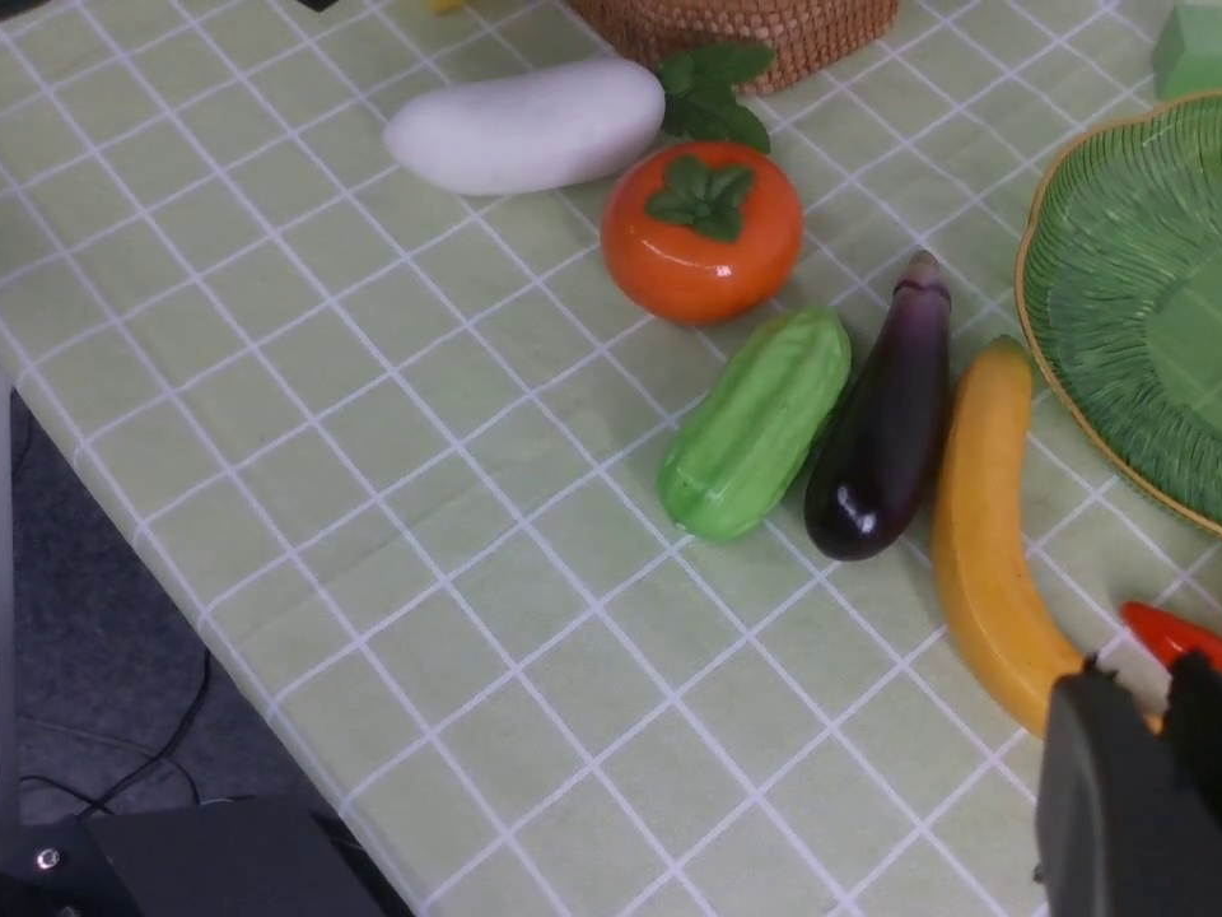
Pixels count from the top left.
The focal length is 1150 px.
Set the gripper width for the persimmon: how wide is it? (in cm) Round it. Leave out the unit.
9
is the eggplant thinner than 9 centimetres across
Yes
